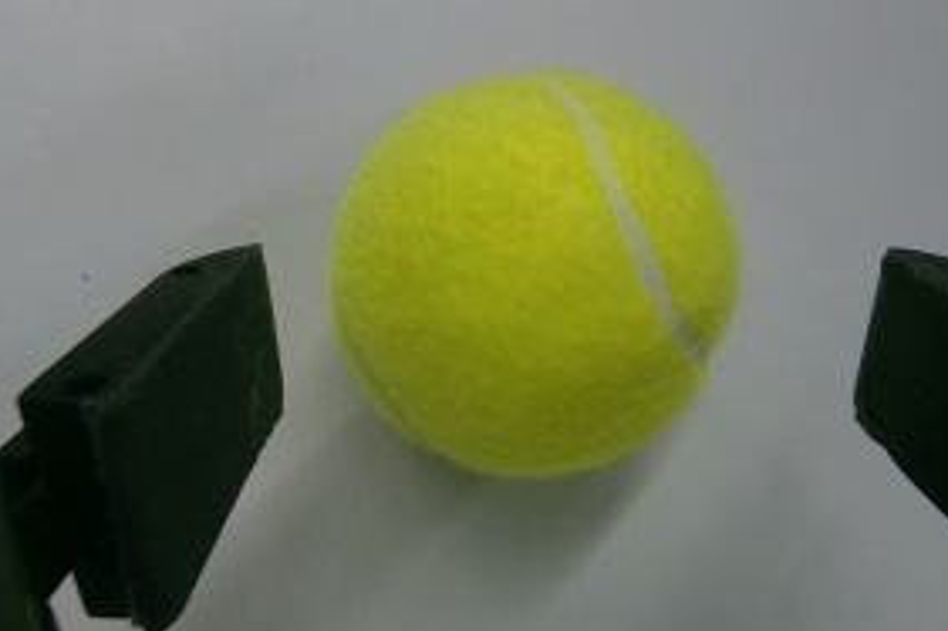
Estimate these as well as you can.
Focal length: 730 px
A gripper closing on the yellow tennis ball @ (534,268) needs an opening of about 0.060m.
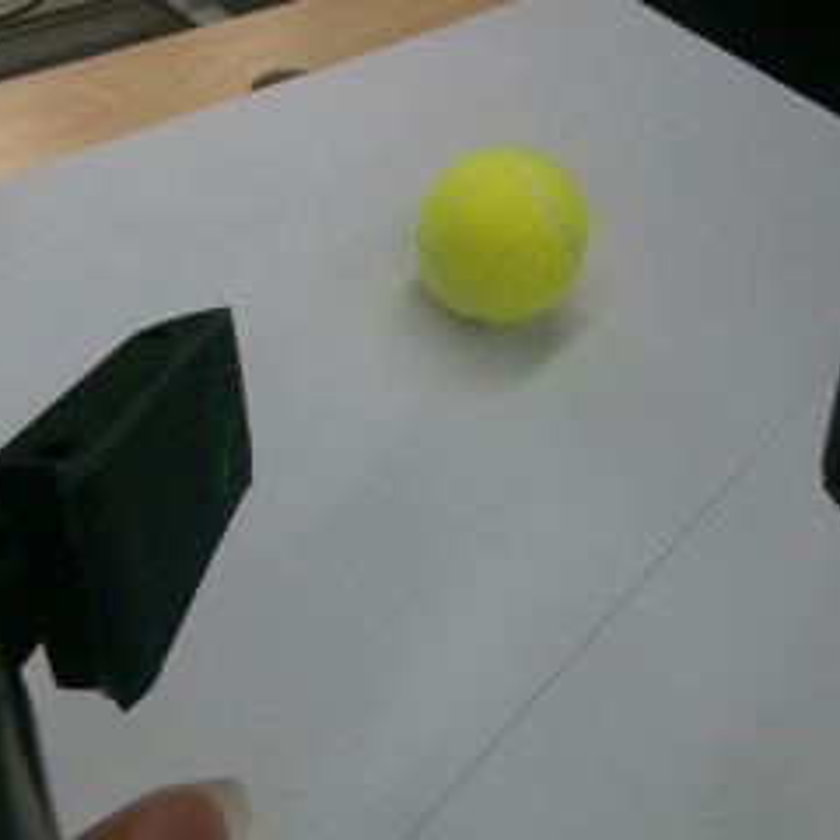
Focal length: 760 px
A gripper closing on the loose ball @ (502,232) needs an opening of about 0.064m.
